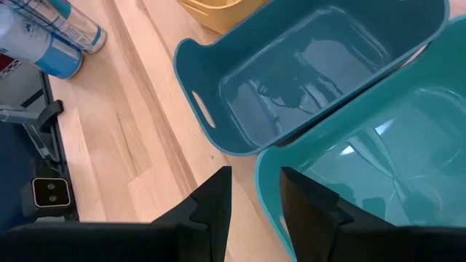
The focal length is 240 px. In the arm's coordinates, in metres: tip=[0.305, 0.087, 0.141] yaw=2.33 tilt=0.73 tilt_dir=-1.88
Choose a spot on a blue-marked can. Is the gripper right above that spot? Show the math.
Blue-marked can: pixel (30, 44)
Where the gripper would land: (300, 185)
Error right in the image ~ -0.352 m
Error up in the image ~ 0.199 m
Image right, in the arm's axes = (cos(yaw), sin(yaw)) = (cos(2.33), sin(2.33)) = (-0.688, 0.725)
Image up, in the arm's axes = (-sin(yaw), cos(yaw)) = (-0.725, -0.688)
Move = error right * image right + error up * image up = -0.352 * (-0.688, 0.725) + 0.199 * (-0.725, -0.688) = (0.098, -0.392) m
Target = tip + move = (0.305, 0.087) + (0.098, -0.392) = (0.403, -0.305) m
Length of the move = sqrt(0.098**2 + (-0.392)**2) = 0.404 m
Lined up (within 0.02 m)? 0.404 >= 0.02, so no
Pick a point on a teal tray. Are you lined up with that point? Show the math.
Teal tray: pixel (382, 152)
Where the gripper would land: (300, 185)
Error right in the image ~ 0.077 m
Error up in the image ~ 0.030 m
Image right, in the arm's axes = (cos(yaw), sin(yaw)) = (cos(2.33), sin(2.33)) = (-0.688, 0.725)
Image up, in the arm's axes = (-sin(yaw), cos(yaw)) = (-0.725, -0.688)
Move = error right * image right + error up * image up = 0.077 * (-0.688, 0.725) + 0.030 * (-0.725, -0.688) = (-0.075, 0.035) m
Target = tip + move = (0.305, 0.087) + (-0.075, 0.035) = (0.230, 0.122) m
Length of the move = sqrt((-0.075)**2 + 0.035**2) = 0.083 m
Lined up (within 0.02 m)? 0.083 >= 0.02, so no
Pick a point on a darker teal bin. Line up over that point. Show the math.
Darker teal bin: pixel (311, 50)
Where the gripper would land: (300, 185)
Error right in the image ~ 0.021 m
Error up in the image ~ 0.152 m
Image right, in the arm's axes = (cos(yaw), sin(yaw)) = (cos(2.33), sin(2.33)) = (-0.688, 0.725)
Image up, in the arm's axes = (-sin(yaw), cos(yaw)) = (-0.725, -0.688)
Move = error right * image right + error up * image up = 0.021 * (-0.688, 0.725) + 0.152 * (-0.725, -0.688) = (-0.125, -0.089) m
Target = tip + move = (0.305, 0.087) + (-0.125, -0.089) = (0.180, -0.002) m
Length of the move = sqrt((-0.125)**2 + (-0.089)**2) = 0.153 m
Lined up already (within 0.02 m)? 0.153 >= 0.02, so no
